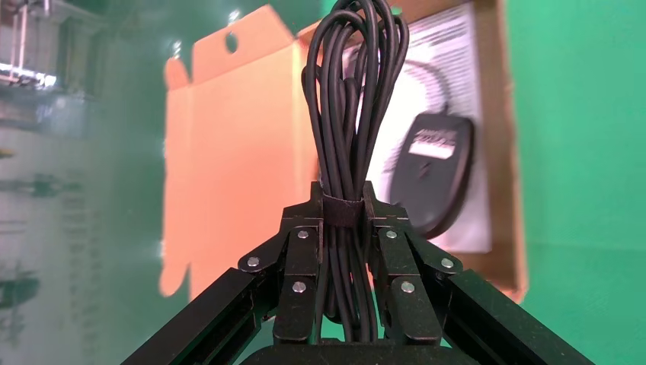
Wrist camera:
Q: Depth of pixel (560, 73) from the viewer?
A: 228 mm
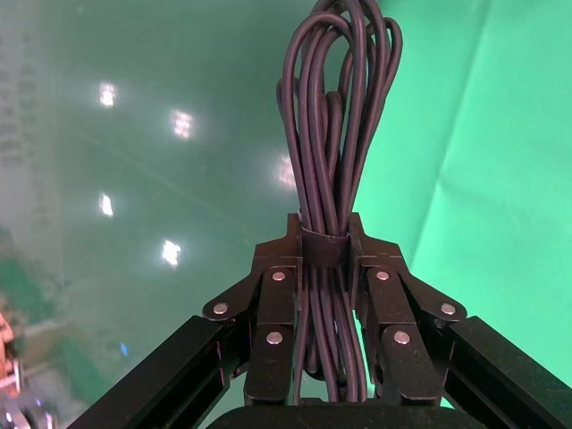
Q: Depth of pixel (307, 122) from the viewer?
A: 143 mm
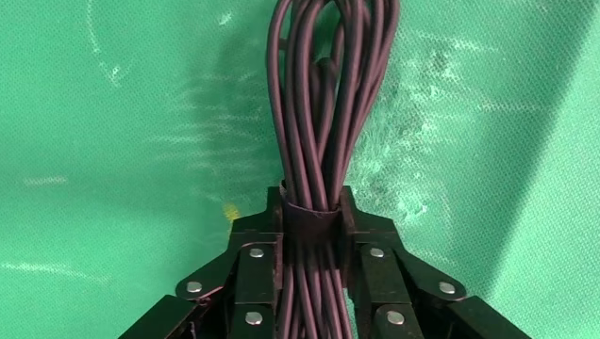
Q: Depth of pixel (518, 270) from the viewer?
A: 186 mm
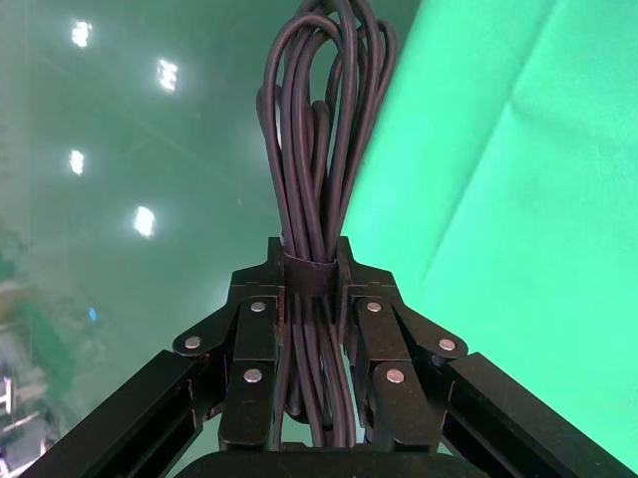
Q: Depth of pixel (507, 75) from the viewer?
A: 394 mm
